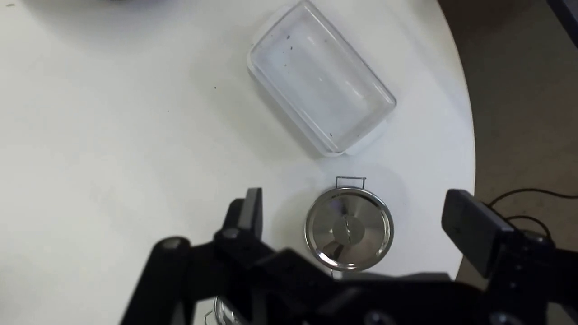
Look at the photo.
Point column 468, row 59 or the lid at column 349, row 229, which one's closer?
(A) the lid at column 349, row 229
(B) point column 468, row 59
(A) the lid at column 349, row 229

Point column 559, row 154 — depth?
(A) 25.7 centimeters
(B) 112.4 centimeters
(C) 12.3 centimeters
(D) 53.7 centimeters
(B) 112.4 centimeters

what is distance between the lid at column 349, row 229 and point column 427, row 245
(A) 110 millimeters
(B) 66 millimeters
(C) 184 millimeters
(A) 110 millimeters

